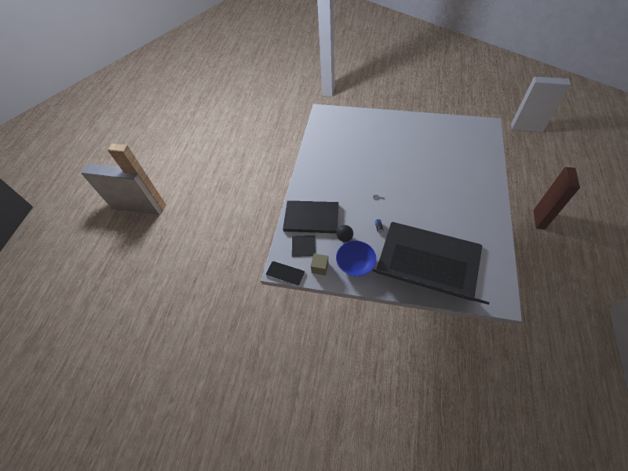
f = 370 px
The tile at pixel <303, 246> appears at a camera distance of 1.45 m.
Measured from the camera, the bowl at pixel <355, 257> is 1.41 m away.
Looking at the point at <279, 271> and the point at <38, 385>, the camera sits closer to the point at <279, 271>.
The distance from the camera to the block at pixel <319, 264> is 1.35 m.
